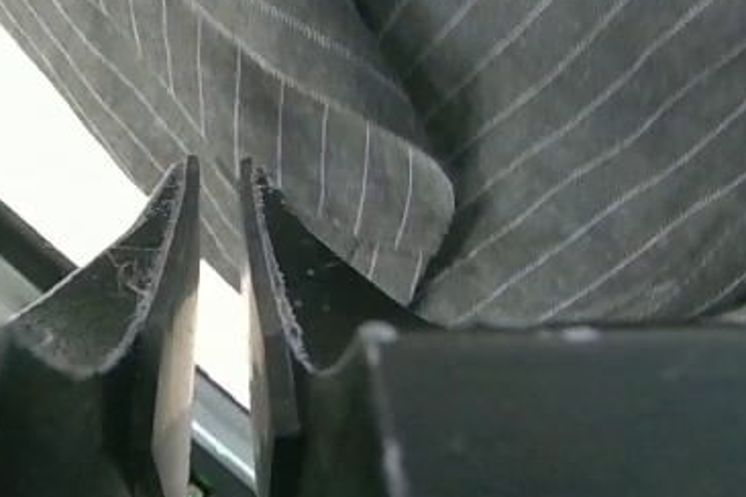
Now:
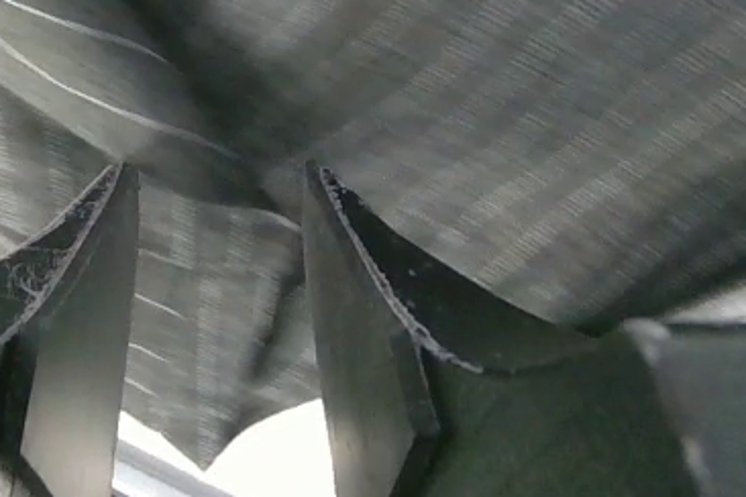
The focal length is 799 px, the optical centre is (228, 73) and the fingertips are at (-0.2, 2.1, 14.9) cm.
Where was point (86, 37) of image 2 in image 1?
[311, 37]
